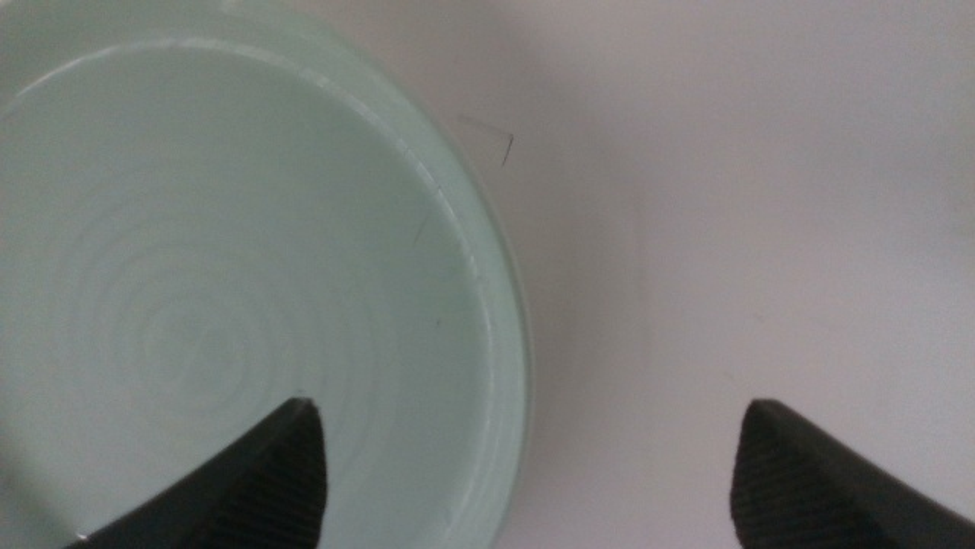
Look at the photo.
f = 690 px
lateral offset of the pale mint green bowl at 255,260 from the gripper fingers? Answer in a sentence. The left-right offset of the pale mint green bowl at 255,260 with respect to the end effector is 6.8 cm left.
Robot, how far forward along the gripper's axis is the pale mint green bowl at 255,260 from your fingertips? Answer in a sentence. In the pointing direction, the distance still to close between the jaws and the pale mint green bowl at 255,260 is 7.1 cm.
